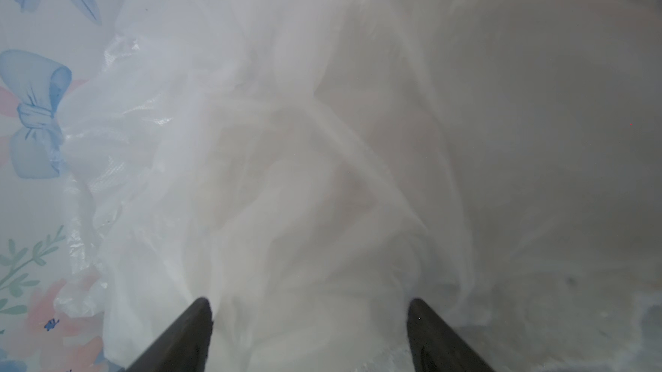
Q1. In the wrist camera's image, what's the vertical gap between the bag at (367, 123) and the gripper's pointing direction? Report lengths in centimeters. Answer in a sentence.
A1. You need 4.9 centimetres up.

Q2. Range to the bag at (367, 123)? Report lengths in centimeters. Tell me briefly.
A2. 12.4 centimetres.

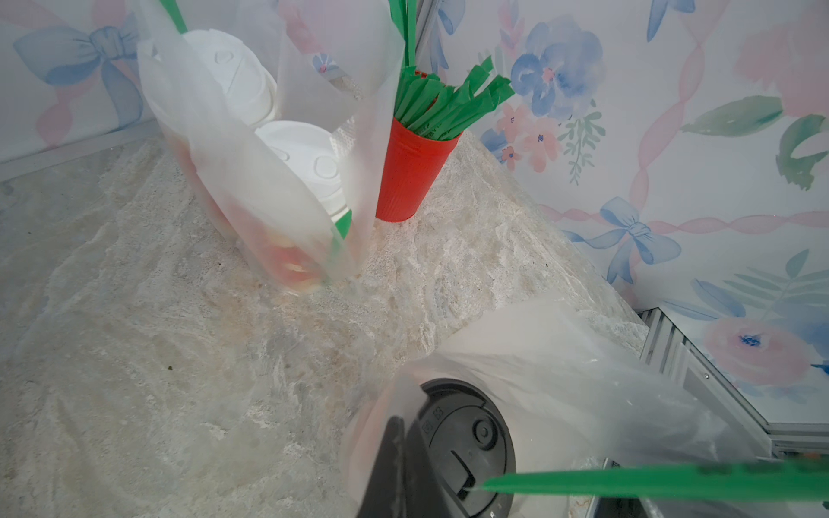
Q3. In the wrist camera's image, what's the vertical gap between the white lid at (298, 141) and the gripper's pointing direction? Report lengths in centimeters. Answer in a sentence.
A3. You need 6.7 centimetres up.

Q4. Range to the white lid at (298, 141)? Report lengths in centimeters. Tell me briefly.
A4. 20.8 centimetres.

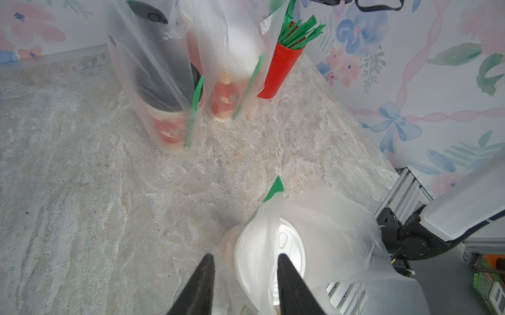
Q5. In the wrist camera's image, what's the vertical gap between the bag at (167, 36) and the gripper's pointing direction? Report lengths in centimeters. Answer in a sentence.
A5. You need 10.9 centimetres up.

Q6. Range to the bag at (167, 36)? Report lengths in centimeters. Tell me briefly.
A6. 15.6 centimetres.

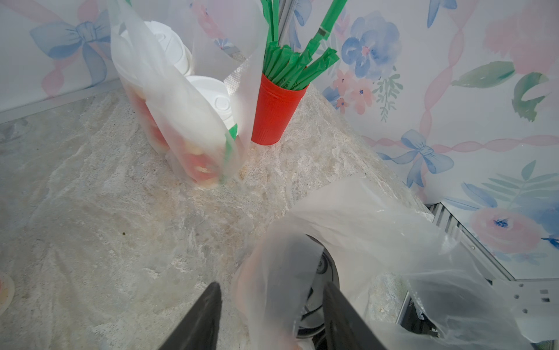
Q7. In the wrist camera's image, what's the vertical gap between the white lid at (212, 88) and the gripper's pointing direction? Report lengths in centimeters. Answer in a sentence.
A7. You need 7.2 centimetres up.

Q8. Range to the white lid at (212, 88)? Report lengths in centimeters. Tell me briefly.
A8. 23.1 centimetres.

